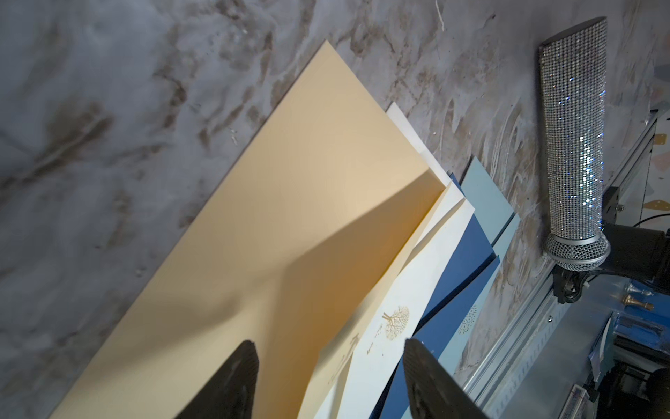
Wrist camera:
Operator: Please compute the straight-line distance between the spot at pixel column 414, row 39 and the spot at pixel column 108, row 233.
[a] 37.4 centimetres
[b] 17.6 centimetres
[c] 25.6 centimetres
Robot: b
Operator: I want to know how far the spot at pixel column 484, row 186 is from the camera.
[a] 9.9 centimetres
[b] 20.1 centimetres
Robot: b
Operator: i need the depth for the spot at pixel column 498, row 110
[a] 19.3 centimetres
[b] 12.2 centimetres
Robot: a
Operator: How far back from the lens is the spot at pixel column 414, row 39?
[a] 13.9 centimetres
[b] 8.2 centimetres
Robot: a
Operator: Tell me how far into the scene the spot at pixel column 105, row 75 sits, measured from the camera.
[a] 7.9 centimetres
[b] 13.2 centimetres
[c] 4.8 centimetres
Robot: a
